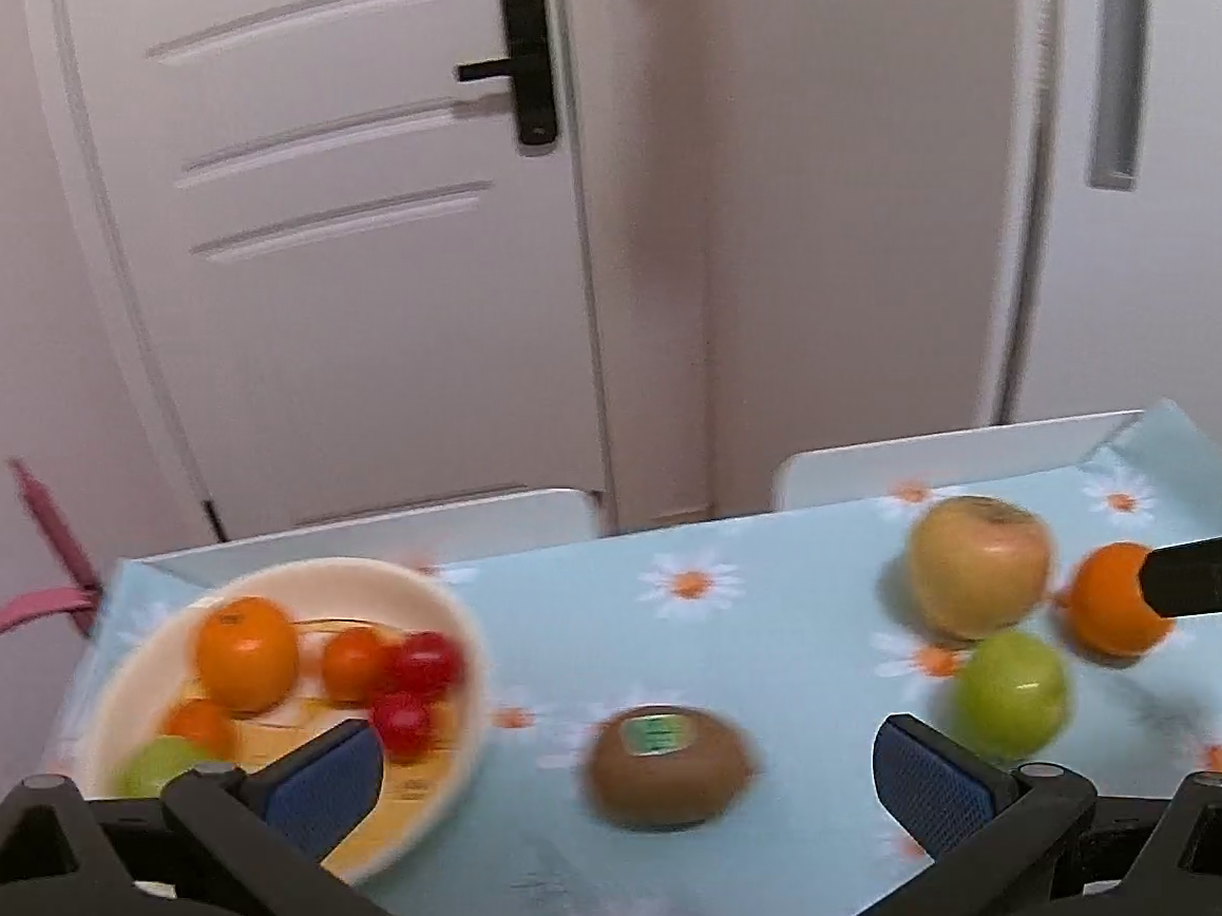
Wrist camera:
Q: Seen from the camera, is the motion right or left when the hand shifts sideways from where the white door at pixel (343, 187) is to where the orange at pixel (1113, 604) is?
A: right
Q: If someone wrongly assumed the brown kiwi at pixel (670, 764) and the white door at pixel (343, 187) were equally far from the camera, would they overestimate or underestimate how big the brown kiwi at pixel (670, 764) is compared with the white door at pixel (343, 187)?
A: overestimate
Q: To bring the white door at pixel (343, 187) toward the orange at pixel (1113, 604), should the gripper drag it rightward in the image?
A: yes
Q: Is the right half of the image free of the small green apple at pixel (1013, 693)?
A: no
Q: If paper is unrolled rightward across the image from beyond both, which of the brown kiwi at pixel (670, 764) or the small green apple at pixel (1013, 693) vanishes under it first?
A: the brown kiwi
